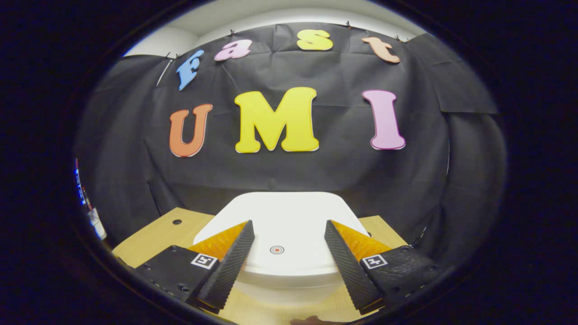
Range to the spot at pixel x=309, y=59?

48.6 centimeters, roughly.

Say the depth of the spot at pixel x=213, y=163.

That's 60.0 centimeters.

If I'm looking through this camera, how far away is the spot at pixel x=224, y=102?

Around 55.9 centimeters.

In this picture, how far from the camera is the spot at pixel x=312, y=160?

It's roughly 55.6 centimeters from the lens.

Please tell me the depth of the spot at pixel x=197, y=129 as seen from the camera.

The spot at pixel x=197, y=129 sits about 58.1 centimeters away.

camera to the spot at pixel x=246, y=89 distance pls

About 53.4 centimeters from the camera.

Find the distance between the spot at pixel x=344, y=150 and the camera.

It's 52.8 centimeters away.

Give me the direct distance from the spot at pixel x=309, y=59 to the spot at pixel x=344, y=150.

50.9 centimeters or so.

